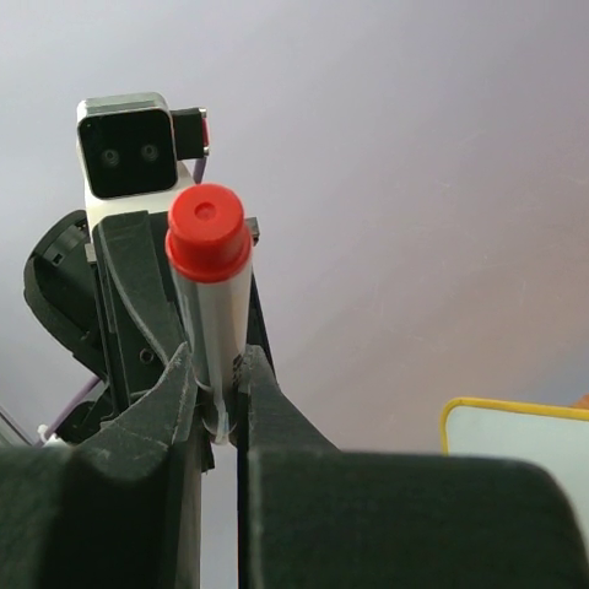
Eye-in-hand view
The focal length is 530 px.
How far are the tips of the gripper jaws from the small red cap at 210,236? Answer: ~0.086m
